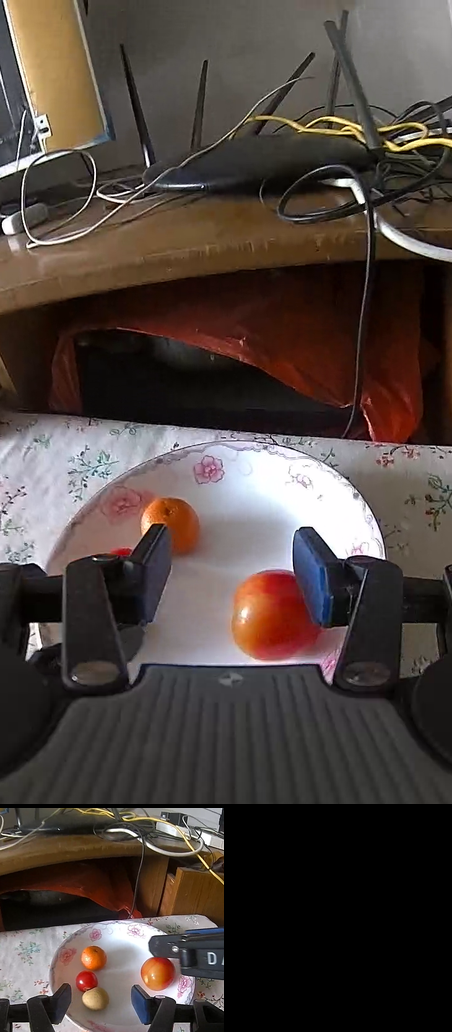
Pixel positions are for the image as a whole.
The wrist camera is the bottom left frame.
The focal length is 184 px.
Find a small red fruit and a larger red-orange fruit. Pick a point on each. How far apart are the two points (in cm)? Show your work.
Small red fruit: pixel (86, 981), depth ≈ 21.0 cm
Larger red-orange fruit: pixel (157, 974), depth ≈ 20.5 cm
Difference in the image plane ≈ 8.2 cm
Depth difference = 21.0 - 20.5 = 0.5 cm
Distance = √(difference in the image plane² + depth difference²) = √(8.2² + 0.5²) = 8.2 cm
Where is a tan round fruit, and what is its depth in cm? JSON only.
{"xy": [95, 998], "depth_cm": 19.3}
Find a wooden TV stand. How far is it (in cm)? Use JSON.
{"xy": [54, 851], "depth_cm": 24.2}
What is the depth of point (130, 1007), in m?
0.209
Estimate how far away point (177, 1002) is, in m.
0.195
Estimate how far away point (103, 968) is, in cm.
25.0
